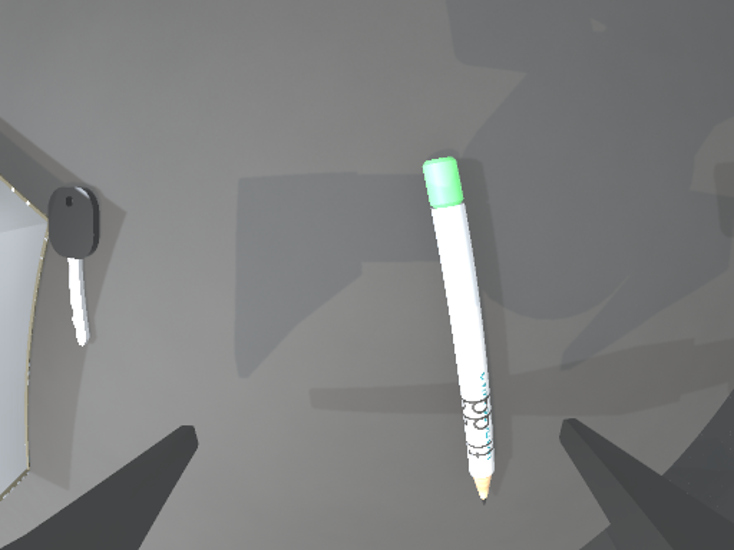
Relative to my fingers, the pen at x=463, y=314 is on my right.
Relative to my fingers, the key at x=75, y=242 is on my left.
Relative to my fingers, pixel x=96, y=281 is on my left.
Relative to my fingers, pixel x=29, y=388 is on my left.
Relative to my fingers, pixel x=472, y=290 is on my right.
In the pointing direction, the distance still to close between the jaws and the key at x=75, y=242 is 20 mm.
